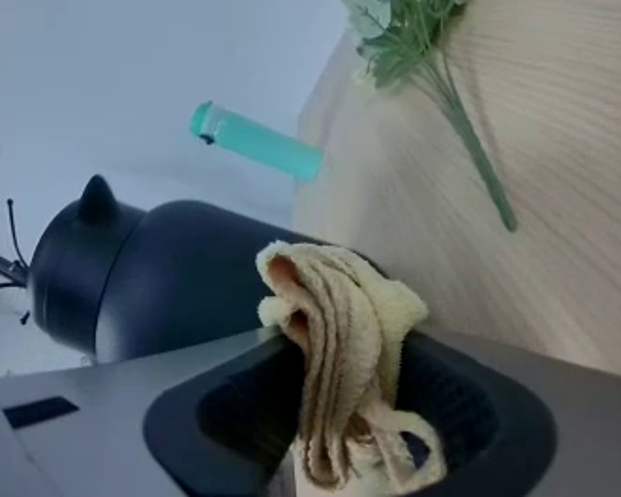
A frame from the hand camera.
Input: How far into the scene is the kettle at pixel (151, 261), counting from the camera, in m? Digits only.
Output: 0.131
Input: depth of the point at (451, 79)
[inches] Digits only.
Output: 7.6
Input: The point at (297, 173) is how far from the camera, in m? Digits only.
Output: 0.489
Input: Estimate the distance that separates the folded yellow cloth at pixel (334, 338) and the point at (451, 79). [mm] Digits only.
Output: 223
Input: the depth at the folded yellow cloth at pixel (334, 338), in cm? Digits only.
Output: 9.9
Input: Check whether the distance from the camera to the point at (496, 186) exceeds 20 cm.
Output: No.
